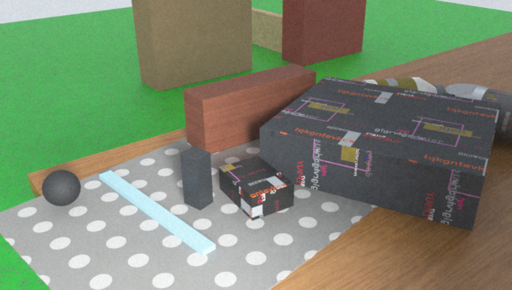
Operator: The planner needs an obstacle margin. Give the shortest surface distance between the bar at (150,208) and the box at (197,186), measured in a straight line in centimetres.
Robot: about 2.5 cm
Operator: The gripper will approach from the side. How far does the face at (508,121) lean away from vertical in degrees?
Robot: about 13°
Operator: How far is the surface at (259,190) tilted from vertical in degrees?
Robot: about 89°
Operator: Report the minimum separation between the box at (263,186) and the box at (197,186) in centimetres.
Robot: about 1.9 cm
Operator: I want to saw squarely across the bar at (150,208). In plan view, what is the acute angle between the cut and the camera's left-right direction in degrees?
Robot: about 44°
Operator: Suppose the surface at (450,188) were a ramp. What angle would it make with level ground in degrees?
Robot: about 90°
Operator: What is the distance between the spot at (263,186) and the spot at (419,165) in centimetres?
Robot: about 16.0 cm
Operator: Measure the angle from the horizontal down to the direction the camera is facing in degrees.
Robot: about 27°
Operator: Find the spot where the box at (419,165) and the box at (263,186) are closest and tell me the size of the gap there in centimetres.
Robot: about 0.5 cm
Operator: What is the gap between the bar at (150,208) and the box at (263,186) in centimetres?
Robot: about 5.6 cm
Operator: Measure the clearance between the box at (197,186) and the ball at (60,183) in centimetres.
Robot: about 11.5 cm
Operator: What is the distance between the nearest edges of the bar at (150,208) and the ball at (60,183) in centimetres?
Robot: about 3.6 cm
